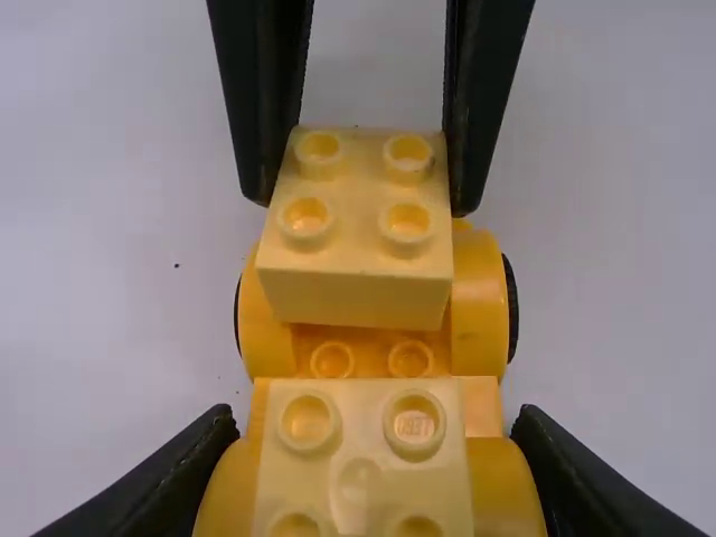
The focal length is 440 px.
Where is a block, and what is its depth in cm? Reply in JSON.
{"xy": [356, 245], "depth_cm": 7.3}
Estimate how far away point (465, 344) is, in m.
0.087
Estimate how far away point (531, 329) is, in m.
0.115
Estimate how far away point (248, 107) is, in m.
0.072
